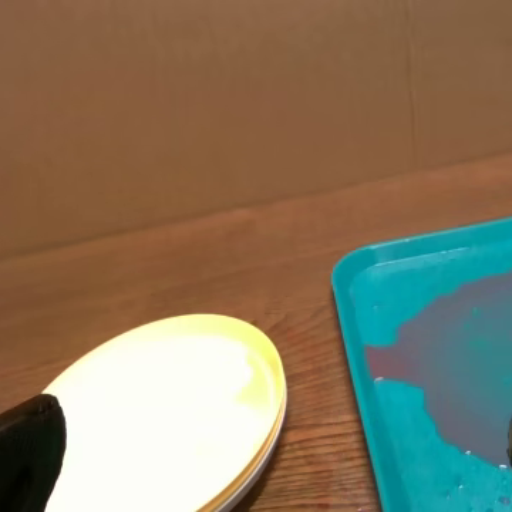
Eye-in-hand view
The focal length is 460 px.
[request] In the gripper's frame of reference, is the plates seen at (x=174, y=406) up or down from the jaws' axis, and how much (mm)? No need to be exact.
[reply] 164 millimetres down.
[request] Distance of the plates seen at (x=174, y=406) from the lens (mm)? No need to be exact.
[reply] 324 millimetres.
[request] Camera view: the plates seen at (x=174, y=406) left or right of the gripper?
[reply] Left.
